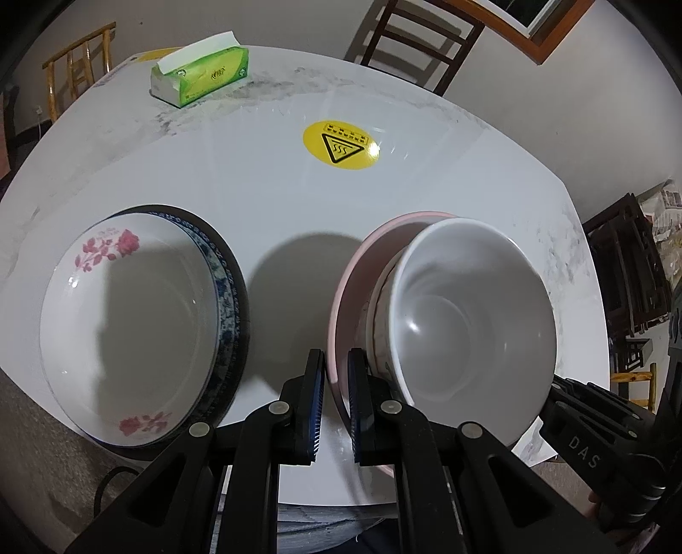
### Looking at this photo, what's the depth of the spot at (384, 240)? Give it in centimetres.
Approx. 13.5 cm.

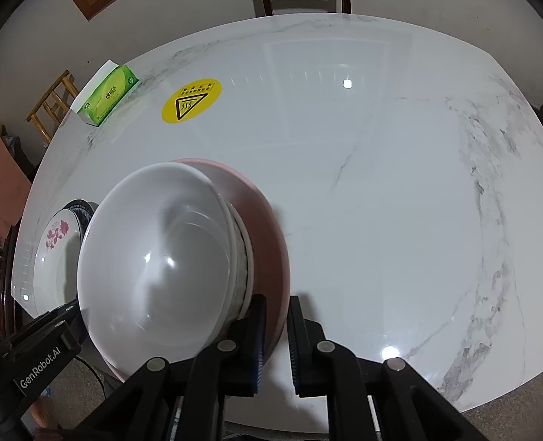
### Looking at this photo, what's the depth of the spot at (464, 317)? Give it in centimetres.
Approx. 13.6 cm.

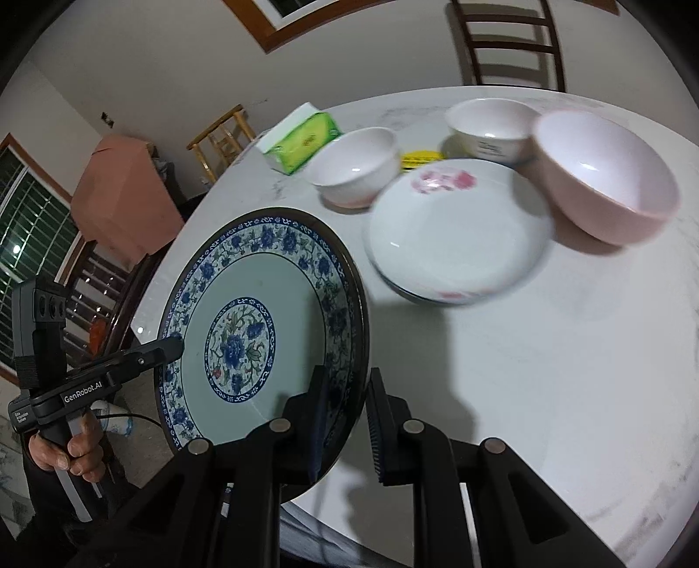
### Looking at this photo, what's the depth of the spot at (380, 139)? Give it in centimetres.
Approx. 28.4 cm.

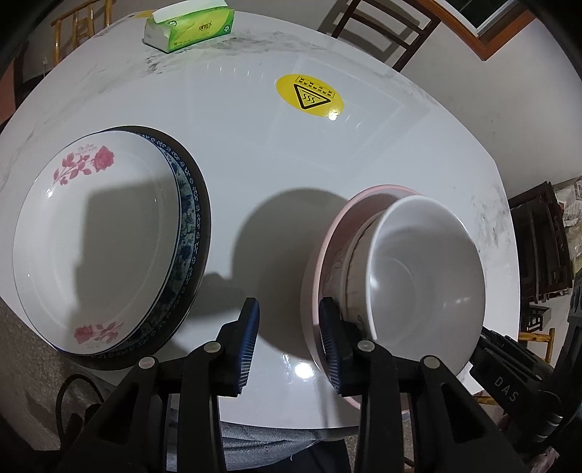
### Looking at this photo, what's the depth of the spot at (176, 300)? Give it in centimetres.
Approx. 13.0 cm.

